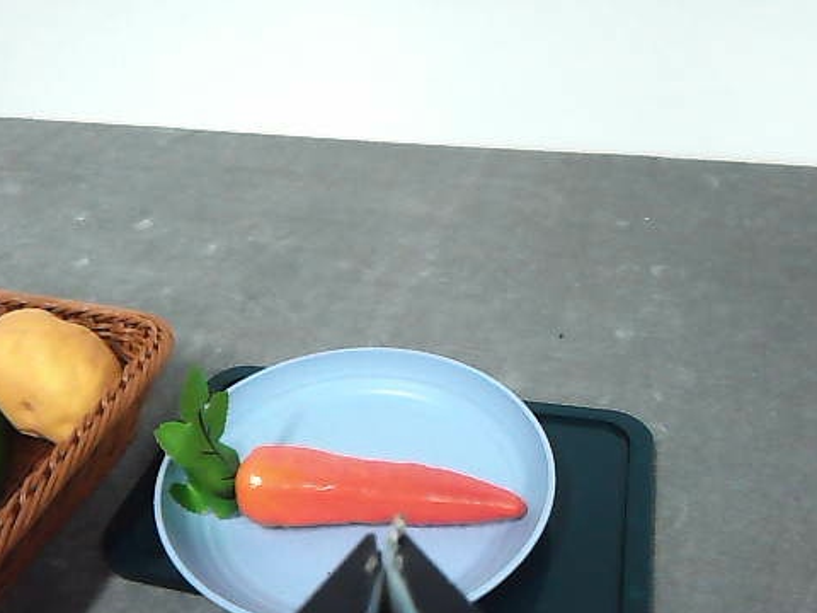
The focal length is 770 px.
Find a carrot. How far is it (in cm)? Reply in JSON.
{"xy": [290, 486], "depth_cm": 36.3}
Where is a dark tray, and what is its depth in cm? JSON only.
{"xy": [572, 603], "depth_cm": 34.7}
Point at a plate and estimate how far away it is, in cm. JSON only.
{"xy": [383, 404], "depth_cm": 44.6}
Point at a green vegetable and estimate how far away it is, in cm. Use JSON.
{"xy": [191, 441], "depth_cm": 35.8}
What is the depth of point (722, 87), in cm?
64.2
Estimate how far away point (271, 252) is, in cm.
61.2
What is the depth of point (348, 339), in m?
0.52
